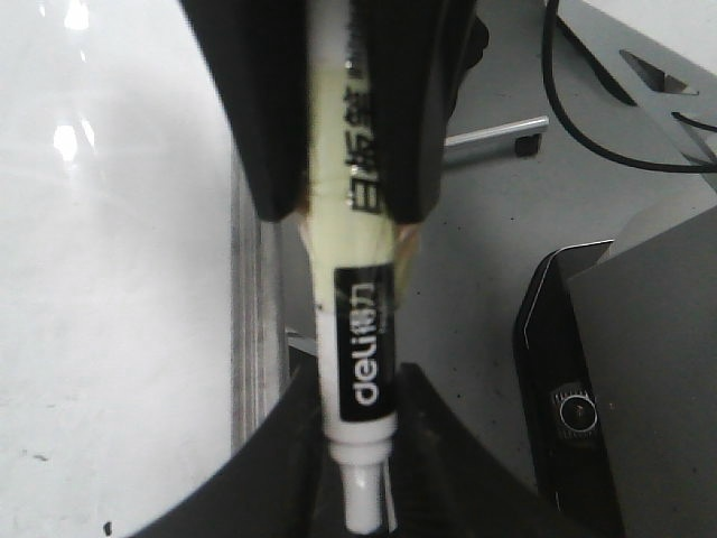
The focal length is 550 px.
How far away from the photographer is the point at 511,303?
101.7cm

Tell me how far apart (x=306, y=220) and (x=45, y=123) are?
137 millimetres

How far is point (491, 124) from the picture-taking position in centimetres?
115.0

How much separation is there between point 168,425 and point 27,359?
4.5 centimetres

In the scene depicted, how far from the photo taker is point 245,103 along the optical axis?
0.311 ft

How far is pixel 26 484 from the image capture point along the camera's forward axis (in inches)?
5.89

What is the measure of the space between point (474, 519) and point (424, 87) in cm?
6.3

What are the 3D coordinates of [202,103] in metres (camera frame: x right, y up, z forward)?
(-0.067, 0.060, 0.235)

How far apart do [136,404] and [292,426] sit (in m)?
0.106

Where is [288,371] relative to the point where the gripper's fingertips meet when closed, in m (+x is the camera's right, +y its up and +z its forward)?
(-0.026, -0.013, 0.087)

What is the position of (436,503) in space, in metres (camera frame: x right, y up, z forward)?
(0.009, -0.031, 0.068)

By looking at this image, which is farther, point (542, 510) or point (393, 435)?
point (393, 435)

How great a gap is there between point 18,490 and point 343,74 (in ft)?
0.459

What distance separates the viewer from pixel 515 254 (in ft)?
3.440

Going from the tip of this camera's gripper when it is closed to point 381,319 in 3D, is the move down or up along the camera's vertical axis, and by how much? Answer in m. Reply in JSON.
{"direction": "up", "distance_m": 0.020}

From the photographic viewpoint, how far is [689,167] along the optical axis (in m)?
0.453

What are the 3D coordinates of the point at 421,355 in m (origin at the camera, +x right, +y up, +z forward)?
(0.115, -0.202, 1.019)

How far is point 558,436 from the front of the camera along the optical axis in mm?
848

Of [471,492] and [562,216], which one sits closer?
[471,492]

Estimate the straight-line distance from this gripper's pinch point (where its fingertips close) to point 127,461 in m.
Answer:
0.089

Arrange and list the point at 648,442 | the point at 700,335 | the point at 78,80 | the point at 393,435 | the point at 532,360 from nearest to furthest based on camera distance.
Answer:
1. the point at 393,435
2. the point at 78,80
3. the point at 700,335
4. the point at 648,442
5. the point at 532,360

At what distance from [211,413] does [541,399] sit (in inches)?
31.27

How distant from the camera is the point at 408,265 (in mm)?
105

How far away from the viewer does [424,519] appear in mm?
74

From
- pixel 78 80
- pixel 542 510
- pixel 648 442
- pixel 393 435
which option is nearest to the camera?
pixel 542 510

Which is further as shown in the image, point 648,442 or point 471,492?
point 648,442

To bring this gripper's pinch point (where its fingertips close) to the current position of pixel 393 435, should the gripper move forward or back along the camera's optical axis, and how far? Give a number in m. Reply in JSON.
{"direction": "back", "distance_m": 0.019}
